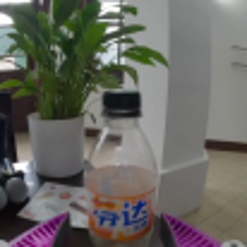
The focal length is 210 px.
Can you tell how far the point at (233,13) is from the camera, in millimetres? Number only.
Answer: 2551
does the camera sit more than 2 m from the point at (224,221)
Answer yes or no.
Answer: no
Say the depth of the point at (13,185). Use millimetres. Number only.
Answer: 400
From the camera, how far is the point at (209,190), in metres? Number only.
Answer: 1.860
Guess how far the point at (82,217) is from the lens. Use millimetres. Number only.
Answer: 391
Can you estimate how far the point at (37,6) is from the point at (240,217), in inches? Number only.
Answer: 172.7
